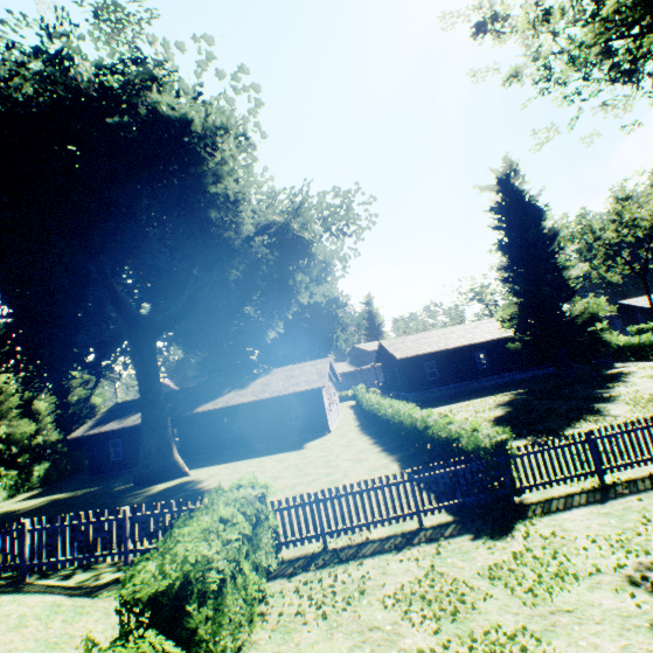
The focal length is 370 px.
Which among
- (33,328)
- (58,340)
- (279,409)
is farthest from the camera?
(279,409)

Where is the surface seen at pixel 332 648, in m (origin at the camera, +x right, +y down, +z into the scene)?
(0.08, 5.14, 6.14)

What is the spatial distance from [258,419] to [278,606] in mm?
22208

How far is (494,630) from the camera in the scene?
5.80 m

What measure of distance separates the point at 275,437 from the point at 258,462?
6011 mm

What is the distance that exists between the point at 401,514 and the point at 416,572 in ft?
6.98

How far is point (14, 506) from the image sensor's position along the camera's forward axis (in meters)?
24.7

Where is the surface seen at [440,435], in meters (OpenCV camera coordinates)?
(3.93, 3.74, 13.18)

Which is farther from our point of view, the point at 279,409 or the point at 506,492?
the point at 279,409

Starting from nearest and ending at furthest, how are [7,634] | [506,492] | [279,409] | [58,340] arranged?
[7,634]
[506,492]
[58,340]
[279,409]

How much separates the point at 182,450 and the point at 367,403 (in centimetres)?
1526

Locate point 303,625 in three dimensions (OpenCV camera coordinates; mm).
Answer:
(-437, 5344, 6849)

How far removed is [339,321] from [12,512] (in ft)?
119

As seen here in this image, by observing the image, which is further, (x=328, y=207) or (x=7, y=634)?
(x=328, y=207)

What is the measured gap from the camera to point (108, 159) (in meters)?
16.6

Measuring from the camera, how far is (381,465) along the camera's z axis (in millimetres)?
16517

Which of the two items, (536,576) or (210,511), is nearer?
(536,576)

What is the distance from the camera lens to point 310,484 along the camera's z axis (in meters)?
15.8

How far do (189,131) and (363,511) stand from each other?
1678 centimetres

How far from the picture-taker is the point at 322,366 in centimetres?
3209

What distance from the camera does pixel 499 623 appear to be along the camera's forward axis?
6.01 meters

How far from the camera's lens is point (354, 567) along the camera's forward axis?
851 centimetres

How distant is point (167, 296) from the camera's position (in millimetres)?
24542
